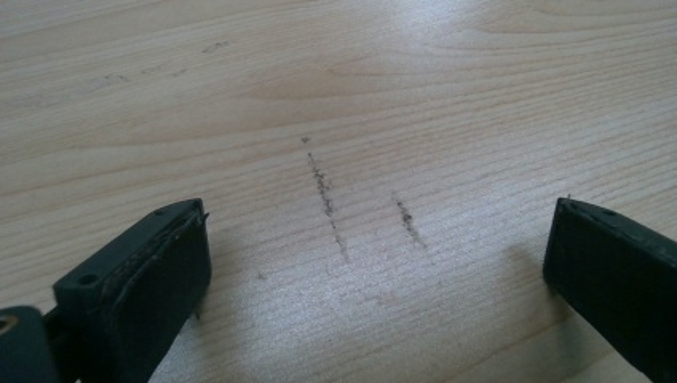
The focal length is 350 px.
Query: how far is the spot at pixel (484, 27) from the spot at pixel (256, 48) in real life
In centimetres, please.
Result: ~9.3 centimetres
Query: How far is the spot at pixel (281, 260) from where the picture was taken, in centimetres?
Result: ~9.8 centimetres
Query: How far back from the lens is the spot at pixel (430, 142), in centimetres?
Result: ~11.5 centimetres
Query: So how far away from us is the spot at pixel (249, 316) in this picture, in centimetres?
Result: ~9.2 centimetres
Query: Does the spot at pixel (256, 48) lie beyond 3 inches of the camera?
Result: yes
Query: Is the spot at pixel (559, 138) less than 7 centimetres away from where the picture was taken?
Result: no
